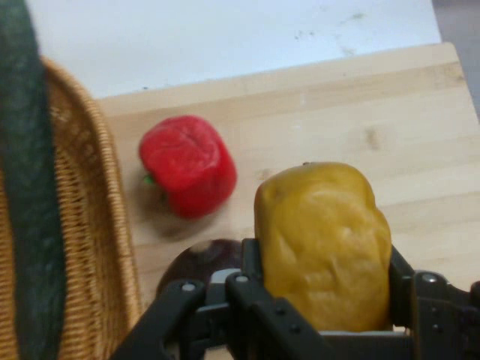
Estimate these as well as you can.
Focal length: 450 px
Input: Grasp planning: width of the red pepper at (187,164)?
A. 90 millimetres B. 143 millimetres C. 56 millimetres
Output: C
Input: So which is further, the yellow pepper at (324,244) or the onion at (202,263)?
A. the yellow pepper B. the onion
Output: B
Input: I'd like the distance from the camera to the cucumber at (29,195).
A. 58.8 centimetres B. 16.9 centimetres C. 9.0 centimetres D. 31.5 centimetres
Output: D
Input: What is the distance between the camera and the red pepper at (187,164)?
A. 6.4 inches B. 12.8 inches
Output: B
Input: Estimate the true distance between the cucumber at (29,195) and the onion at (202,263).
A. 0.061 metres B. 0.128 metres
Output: B
